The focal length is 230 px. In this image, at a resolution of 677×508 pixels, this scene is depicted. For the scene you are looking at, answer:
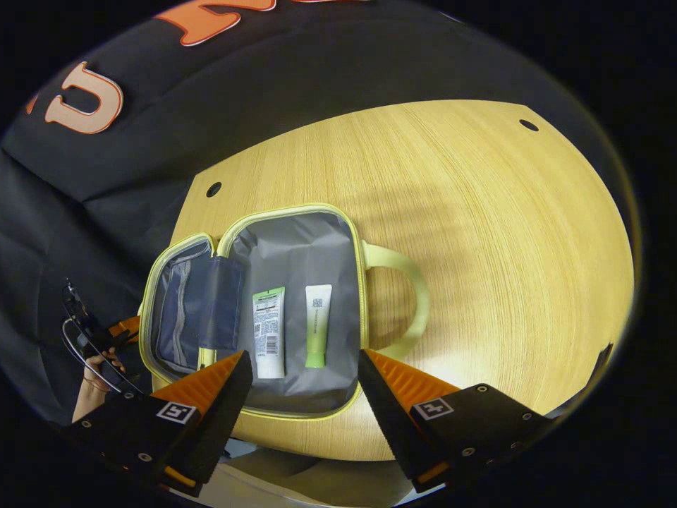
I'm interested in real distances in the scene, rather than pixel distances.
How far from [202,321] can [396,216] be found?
0.319 m

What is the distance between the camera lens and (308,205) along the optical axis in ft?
0.957

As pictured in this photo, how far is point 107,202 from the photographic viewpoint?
41.9cm

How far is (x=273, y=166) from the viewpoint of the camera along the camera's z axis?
471mm

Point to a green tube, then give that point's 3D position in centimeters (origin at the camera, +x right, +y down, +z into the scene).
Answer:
(316, 326), at (-2.4, 9.9, 26.2)

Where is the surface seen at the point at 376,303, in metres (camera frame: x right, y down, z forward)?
(0.051, 0.070, 0.285)

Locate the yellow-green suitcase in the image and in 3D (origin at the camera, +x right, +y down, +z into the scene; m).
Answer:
(297, 212), at (-0.054, -0.064, 0.295)

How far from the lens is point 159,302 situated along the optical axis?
30.7 centimetres

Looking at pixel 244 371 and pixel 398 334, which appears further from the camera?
pixel 398 334

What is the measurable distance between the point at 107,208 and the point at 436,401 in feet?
2.935

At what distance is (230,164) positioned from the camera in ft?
1.800

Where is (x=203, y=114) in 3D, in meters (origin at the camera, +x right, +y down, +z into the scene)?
(-0.285, -0.371, 0.357)

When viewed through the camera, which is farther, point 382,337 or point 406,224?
point 406,224

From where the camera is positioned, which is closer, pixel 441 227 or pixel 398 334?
pixel 398 334

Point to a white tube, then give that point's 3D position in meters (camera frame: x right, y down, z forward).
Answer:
(269, 331), at (-0.083, 0.110, 0.257)

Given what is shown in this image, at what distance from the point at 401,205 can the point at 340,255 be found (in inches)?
5.21

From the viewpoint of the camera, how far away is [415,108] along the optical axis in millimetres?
409

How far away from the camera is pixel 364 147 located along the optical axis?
1.325ft

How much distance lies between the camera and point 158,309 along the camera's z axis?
30.0 cm

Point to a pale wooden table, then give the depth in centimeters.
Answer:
(480, 233), 27.7 centimeters

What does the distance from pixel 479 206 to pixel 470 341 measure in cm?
21.3
